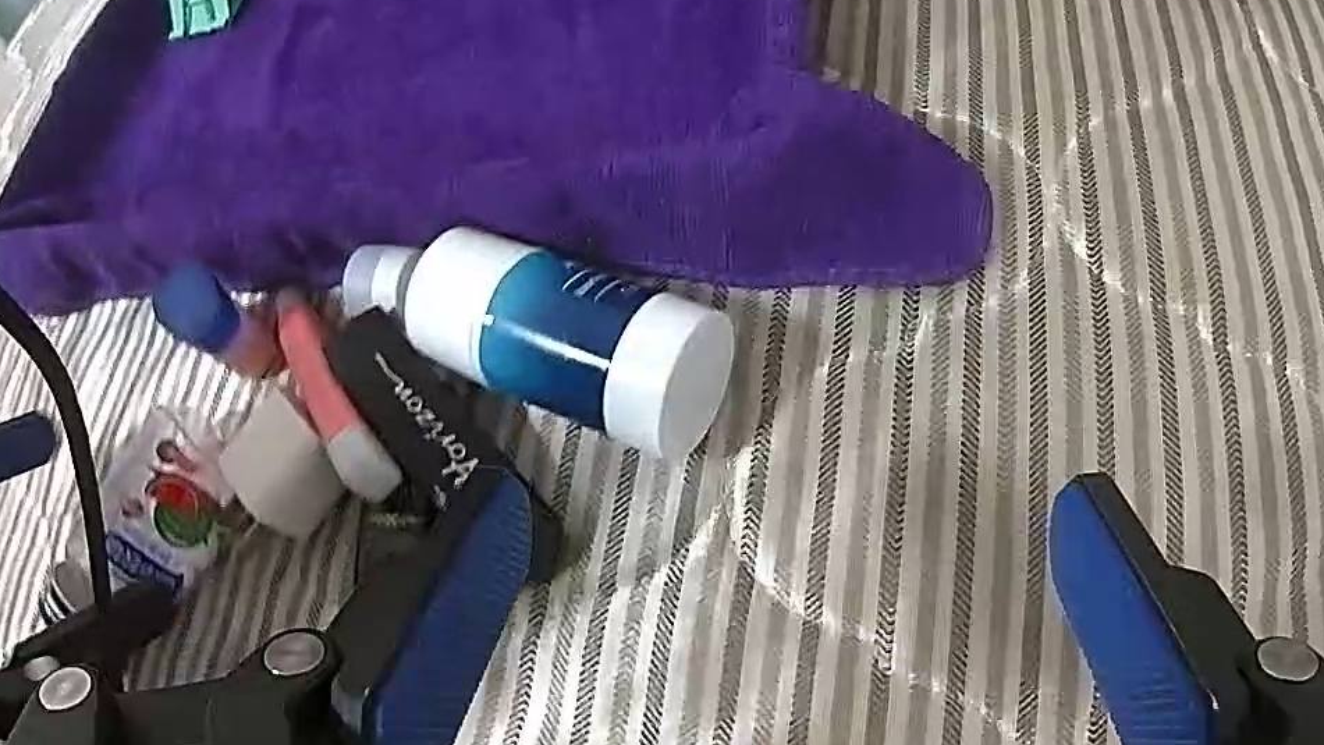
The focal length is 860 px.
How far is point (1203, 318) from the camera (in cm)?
19.8
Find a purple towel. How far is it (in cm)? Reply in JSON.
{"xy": [453, 42], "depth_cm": 27.8}
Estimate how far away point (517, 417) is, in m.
0.207
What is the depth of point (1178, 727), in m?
0.069
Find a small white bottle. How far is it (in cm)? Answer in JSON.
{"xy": [553, 332], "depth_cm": 18.0}
